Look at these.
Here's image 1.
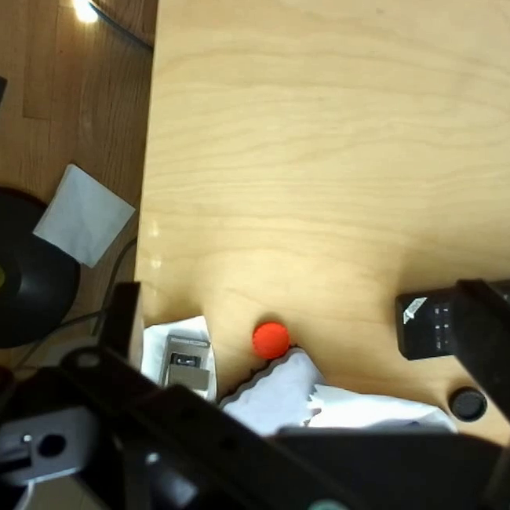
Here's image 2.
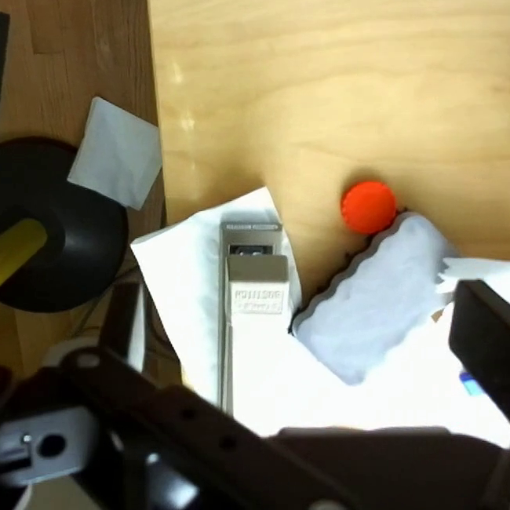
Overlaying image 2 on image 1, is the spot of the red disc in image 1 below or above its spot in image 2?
below
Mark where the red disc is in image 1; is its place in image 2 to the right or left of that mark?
right
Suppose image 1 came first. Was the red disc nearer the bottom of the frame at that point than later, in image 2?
yes
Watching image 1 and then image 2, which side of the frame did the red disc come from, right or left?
left
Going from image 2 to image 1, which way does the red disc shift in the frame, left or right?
left
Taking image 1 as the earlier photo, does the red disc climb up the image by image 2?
yes
